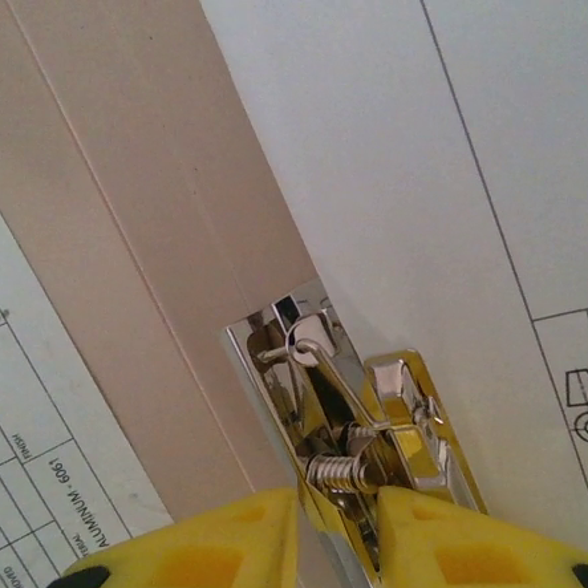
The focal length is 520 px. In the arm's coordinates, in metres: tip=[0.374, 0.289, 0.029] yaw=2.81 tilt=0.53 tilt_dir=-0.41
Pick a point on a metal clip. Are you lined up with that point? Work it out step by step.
Metal clip: at (360, 428)
Spot straight below the gripper: (339, 509)
Gap right in the picture ≈ 0.001 m
Gap up in the picture ≈ 0.013 m
Picture right, in the arm's axes = (cos(yaw), sin(yaw)) = (cos(2.81), sin(2.81)) = (-0.946, 0.326)
Picture up, in the arm's axes = (-sin(yaw), cos(yaw)) = (-0.326, -0.946)
Move = gap right * picture right + gap up * picture up = 0.001 * (-0.946, 0.326) + 0.013 * (-0.326, -0.946) = (-0.005, -0.012) m
Goal = tip + move = (0.374, 0.289) + (-0.005, -0.012) = (0.369, 0.277) m
Distance to move = sqrt((-0.005)^2 + (-0.012)^2) = 0.013 m
Lined up (within 0.02 m)? 0.013 < 0.02, so yes
